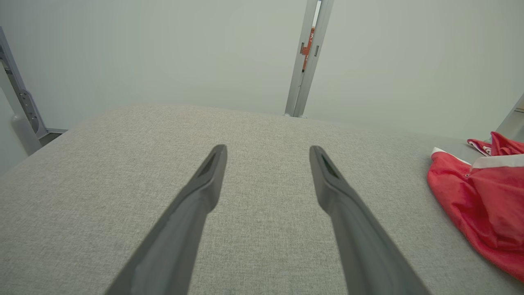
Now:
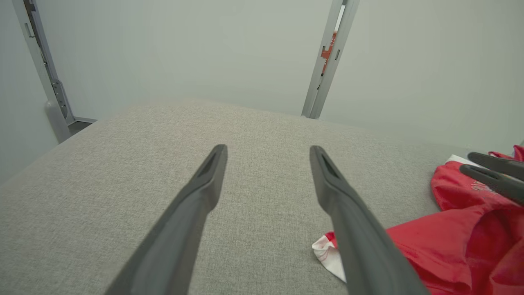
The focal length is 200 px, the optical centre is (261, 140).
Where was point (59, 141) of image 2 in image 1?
[29, 153]
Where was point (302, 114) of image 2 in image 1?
[285, 112]
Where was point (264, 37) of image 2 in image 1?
[241, 35]
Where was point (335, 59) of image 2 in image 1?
[315, 55]
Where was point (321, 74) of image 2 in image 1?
[302, 71]
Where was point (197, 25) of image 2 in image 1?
[170, 26]
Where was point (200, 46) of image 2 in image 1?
[176, 47]
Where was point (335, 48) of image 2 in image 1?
[314, 45]
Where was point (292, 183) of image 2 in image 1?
[272, 186]
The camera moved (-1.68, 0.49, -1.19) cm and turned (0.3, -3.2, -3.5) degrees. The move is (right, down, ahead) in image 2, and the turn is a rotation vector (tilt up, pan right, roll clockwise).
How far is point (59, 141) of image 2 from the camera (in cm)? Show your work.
In image 1: (29, 153)
Lens distortion: too large to triangulate
Depth by eye ~ 62.4 cm
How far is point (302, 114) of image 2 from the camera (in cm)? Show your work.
In image 1: (285, 112)
Lens distortion: small
With the camera's turn undone = (285, 112) rotated by (-0.3, 3.2, 3.5) degrees = (298, 115)
Disparity in x = 298 - 302 = -4 px, too small to triangulate
Depth by eye ~ 80.1 cm
